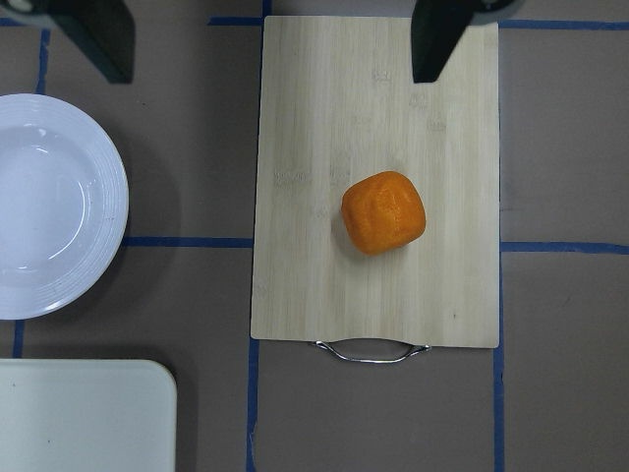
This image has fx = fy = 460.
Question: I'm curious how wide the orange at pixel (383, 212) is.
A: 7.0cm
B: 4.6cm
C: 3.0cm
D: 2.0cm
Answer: A

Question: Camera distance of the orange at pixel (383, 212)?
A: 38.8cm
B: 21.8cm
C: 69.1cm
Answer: A

